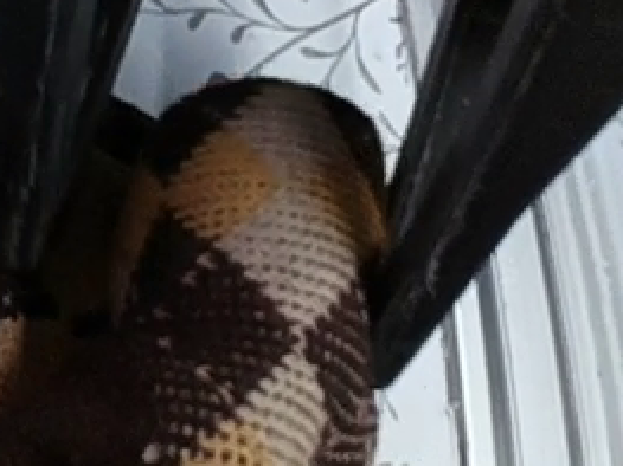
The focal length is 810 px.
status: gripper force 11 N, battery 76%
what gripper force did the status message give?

the gripper force was 11 N.

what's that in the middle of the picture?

a knitted, diamond-patterned sock-like item

The surface at [448, 408] from the socks at [259, 244], distance (inches)?

3.6 inches

Depth comparison between the surface at [576, 400] and the socks at [259, 244]: which is farther?

the surface at [576, 400]

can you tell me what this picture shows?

a knitted, diamond-patterned piece of fabric that looks like a sock sits between black gripper fingers, over a pale surface with a leafy print and stripes.

The surface at [529, 98] — depth (inches)?

3.4 inches

What's the distance to the surface at [178, 363] from the camera position (inches)?

3.3 inches

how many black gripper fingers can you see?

two of them

